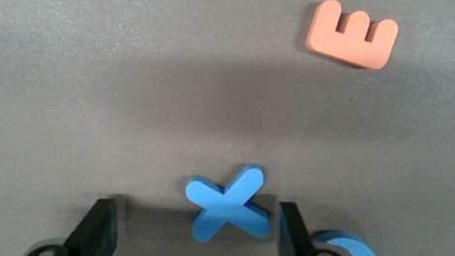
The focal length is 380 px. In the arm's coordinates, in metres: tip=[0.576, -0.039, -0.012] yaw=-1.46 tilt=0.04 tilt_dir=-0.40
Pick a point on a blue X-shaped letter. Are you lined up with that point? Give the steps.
Blue X-shaped letter: pixel (228, 205)
Where the gripper would land: (196, 227)
Error right in the image ≈ 0.014 m
Error up in the image ≈ 0.014 m
Image right, in the arm's axes = (cos(yaw), sin(yaw)) = (cos(-1.46), sin(-1.46)) = (0.111, -0.994)
Image up, in the arm's axes = (-sin(yaw), cos(yaw)) = (0.994, 0.111)
Move = error right * image right + error up * image up = 0.014 * (0.111, -0.994) + 0.014 * (0.994, 0.111) = (0.015, -0.012) m
New position = tip + move = (0.576, -0.039) + (0.015, -0.012) = (0.591, -0.051) m
Distance to move = sqrt(0.015^2 + (-0.012)^2) = 0.019 m
Lined up (within 0.02 m)? 0.019 < 0.02, so yes
